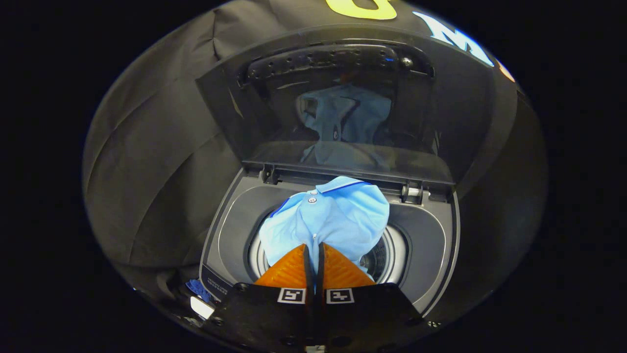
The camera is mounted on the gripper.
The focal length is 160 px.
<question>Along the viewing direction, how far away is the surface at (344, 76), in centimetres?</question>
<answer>10.9 cm</answer>
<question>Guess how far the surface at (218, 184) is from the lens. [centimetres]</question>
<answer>61.0 cm</answer>
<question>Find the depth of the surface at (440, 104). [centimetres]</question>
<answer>10.2 cm</answer>
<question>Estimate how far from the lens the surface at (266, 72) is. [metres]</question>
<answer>0.118 m</answer>
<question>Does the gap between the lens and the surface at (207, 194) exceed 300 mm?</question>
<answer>yes</answer>
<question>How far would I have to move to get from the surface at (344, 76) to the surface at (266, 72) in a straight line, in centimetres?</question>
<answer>7.7 cm</answer>
